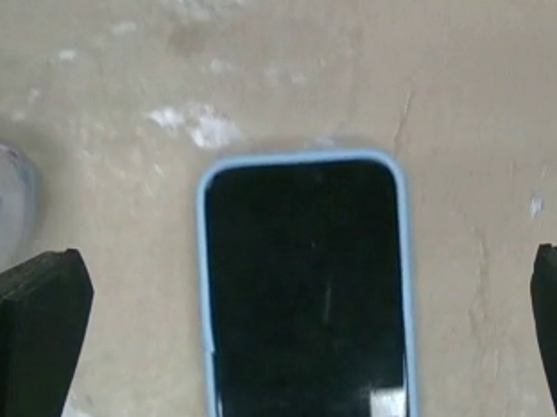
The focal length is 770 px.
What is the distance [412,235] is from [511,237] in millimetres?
38

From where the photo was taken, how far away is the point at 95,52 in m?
0.28

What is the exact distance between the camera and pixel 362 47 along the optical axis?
0.28 metres

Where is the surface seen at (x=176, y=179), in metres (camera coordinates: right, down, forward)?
(-0.037, -0.011, 0.289)

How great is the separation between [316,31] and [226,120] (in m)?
0.05

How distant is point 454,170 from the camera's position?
285mm

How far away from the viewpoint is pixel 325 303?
0.28m

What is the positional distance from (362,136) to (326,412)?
0.10 m

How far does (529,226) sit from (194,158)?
128 millimetres

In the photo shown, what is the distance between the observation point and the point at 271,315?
0.935ft

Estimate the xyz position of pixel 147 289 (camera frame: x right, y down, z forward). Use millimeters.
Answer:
(-47, 29, 294)

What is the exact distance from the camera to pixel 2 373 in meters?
0.12

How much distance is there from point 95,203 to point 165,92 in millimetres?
48

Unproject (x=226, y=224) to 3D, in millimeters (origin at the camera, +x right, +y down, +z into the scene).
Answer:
(-18, 5, 282)

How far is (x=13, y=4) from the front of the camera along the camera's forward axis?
28.3cm

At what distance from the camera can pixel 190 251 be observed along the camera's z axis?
0.29 meters

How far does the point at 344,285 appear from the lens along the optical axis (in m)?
0.28

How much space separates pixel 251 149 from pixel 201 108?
0.078ft
